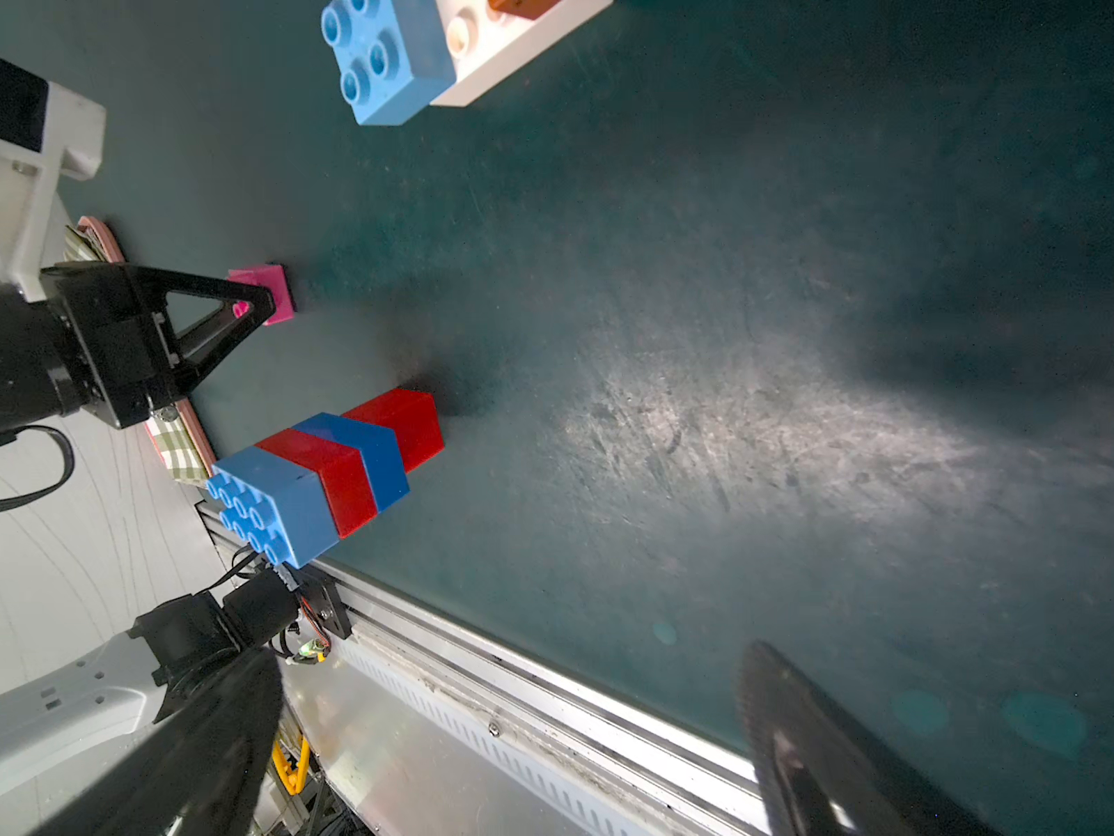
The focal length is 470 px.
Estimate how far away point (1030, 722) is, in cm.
13.3
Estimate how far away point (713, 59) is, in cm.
12.5
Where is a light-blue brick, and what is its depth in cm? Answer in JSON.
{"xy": [383, 36], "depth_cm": 14.0}
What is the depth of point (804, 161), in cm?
12.1
